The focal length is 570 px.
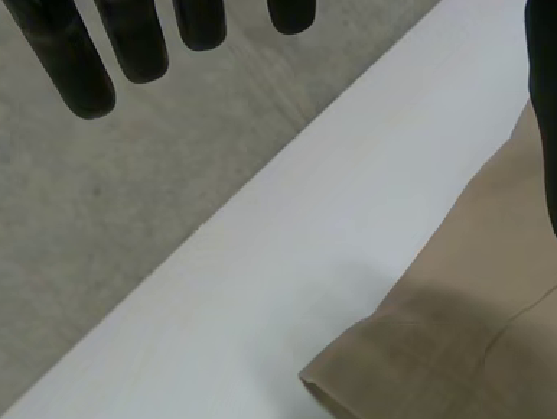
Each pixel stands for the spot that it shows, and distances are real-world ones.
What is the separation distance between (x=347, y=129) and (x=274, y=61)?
0.119 m

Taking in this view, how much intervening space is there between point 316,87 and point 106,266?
0.294 metres

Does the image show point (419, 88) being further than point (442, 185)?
Yes

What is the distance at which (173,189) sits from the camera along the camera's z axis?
0.594 metres

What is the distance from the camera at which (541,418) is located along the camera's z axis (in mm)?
206

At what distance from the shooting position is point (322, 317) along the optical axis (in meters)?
0.341

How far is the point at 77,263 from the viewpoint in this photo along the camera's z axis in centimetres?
57.5

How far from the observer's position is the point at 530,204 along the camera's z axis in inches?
11.68

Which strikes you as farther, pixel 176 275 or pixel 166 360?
pixel 176 275

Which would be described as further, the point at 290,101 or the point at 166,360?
the point at 290,101

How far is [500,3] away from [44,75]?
1.435 feet

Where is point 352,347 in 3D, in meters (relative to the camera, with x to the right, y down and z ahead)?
(0.039, 0.073, 0.296)

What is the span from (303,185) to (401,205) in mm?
149

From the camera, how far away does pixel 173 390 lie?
0.387 meters

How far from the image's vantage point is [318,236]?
1.390 feet

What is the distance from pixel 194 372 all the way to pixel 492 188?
0.228 meters

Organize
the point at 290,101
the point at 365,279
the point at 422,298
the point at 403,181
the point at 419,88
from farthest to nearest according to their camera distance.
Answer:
the point at 290,101 → the point at 419,88 → the point at 403,181 → the point at 365,279 → the point at 422,298

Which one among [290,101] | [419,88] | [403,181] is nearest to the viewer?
[403,181]

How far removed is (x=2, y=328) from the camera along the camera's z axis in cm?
56.2

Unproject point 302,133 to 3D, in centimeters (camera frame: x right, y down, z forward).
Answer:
(2.7, -8.3, 62.0)

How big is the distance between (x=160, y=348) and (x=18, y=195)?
0.219 metres

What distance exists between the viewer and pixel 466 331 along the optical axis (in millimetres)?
258

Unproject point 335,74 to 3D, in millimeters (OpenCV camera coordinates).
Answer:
(64, -150, 630)
